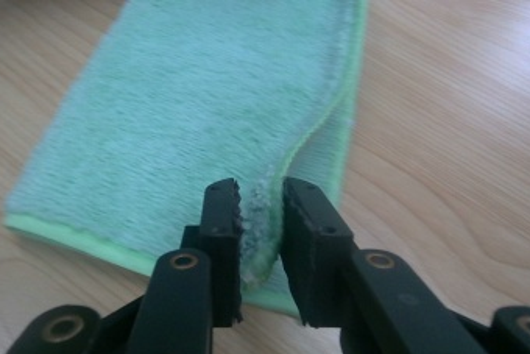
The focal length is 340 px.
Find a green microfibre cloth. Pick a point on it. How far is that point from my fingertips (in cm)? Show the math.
Where the fingertips would meet: at (256, 206), depth ≈ 11.2 cm
Green microfibre cloth: at (209, 99), depth ≈ 15.9 cm
Forward = object depth - fingertip depth = 15.9 - 11.2 = 4.7 cm
Right of the fingertips ≈ -1.8 cm
Down from the fingertips ≈ -4.8 cm
Distance = sqrt(forward^2 + right^2 + down^2) = sqrt(4.7^2 + (-1.8)^2 + (-4.8)^2) = 7.0 cm
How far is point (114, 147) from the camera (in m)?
0.143
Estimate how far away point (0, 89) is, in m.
0.169
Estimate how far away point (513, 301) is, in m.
0.123
